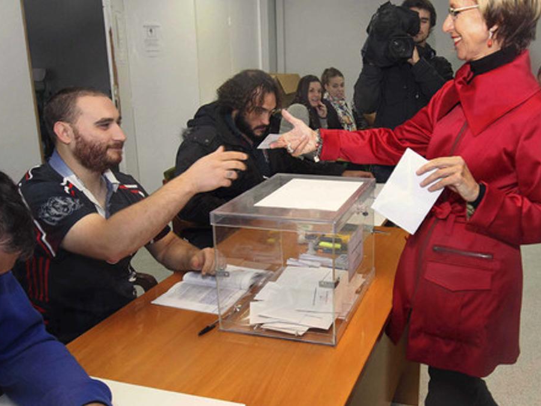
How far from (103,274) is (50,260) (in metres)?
0.16

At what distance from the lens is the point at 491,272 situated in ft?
4.39

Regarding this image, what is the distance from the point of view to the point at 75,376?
1083 mm

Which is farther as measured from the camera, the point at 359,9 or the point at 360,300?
the point at 359,9

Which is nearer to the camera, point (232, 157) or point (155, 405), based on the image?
point (155, 405)

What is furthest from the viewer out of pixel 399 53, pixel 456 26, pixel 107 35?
pixel 107 35

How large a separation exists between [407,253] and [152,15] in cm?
397

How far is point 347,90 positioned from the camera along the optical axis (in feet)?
24.9

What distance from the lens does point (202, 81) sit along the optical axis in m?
5.10

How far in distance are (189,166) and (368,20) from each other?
18.4 ft

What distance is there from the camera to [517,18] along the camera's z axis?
1.28 metres

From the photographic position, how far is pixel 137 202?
5.41 feet

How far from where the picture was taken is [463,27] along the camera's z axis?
1345 mm

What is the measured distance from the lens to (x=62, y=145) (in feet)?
5.69

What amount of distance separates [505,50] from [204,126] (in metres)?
1.35

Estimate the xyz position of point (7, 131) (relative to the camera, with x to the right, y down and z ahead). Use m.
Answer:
(-1.70, -0.46, 3.64)

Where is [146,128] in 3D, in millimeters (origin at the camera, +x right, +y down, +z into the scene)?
(-1121, -675, 5039)

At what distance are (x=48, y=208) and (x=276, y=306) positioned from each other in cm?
69

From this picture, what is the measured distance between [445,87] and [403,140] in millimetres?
243

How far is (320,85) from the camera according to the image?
4844 millimetres

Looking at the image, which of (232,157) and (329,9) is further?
(329,9)

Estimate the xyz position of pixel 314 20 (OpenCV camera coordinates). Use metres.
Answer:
(0.60, -2.50, 7.53)

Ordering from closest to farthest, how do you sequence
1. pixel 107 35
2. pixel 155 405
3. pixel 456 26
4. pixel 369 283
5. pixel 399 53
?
pixel 155 405
pixel 456 26
pixel 369 283
pixel 399 53
pixel 107 35
